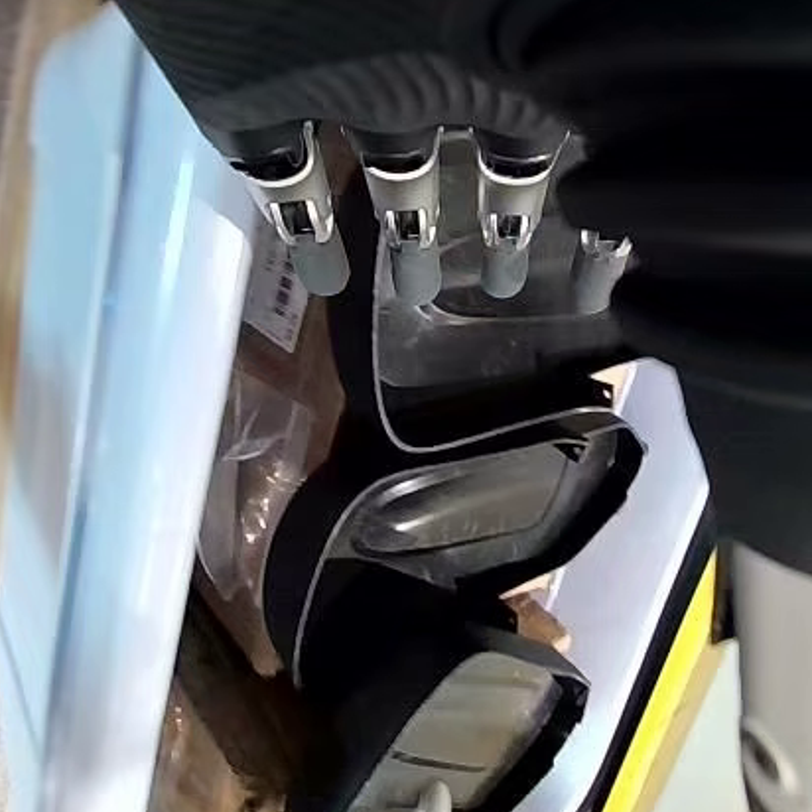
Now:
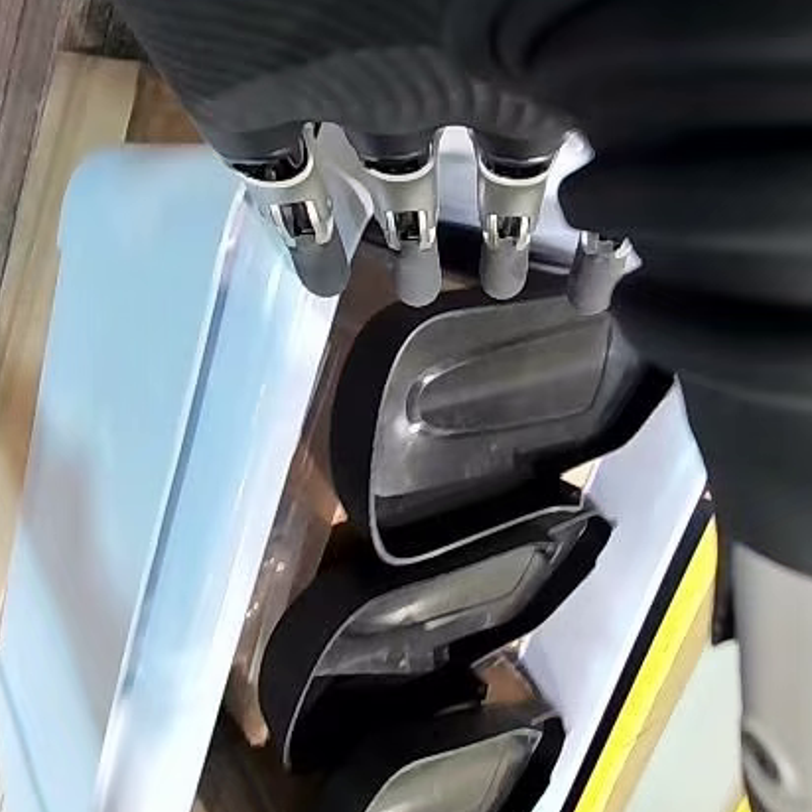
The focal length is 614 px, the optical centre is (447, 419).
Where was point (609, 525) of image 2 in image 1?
[641, 449]
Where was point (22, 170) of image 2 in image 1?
[2, 98]
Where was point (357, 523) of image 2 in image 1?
[362, 402]
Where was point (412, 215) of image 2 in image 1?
on the gripper
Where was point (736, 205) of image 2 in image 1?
on the gripper
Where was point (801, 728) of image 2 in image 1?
on the gripper
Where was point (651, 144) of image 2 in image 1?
on the gripper
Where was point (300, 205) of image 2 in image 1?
on the gripper
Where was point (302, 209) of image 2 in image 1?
on the gripper
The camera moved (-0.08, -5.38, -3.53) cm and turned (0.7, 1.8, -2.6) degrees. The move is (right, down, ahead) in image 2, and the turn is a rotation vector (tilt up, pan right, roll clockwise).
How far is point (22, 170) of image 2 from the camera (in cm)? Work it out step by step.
In image 1: (2, 98)
Lens distortion: small
Corrected for the turn = (2, 98) rotated by (-0.7, -1.8, 2.6) degrees = (-10, 80)
Disparity in y = 80 - 170 = -90 px
Pixels from centre = 80 - 419 = -339 px
Depth = (focal length * move down - pixels from centre * move ahead) / disparity = (614 * (-5.38) - (-339) * (-3.53)) / (-90) = (-3303.32 - 1196.67) / (-90) = -4499.99 / (-90) = 50.0 cm
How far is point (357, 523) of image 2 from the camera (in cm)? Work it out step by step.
In image 1: (362, 402)
Lens distortion: small
Corrected for the turn = (362, 402) rotated by (-0.7, -1.8, 2.6) degrees = (343, 405)
Disparity in y = 405 - 523 = -118 px
Pixels from centre = 405 - 419 = -14 px
Depth = (focal length * move down - pixels from centre * move ahead) / disparity = (614 * (-5.38) - (-14) * (-3.53)) / (-118) = (-3303.32 - 49.42) / (-118) = -3352.74 / (-118) = 28.4 cm
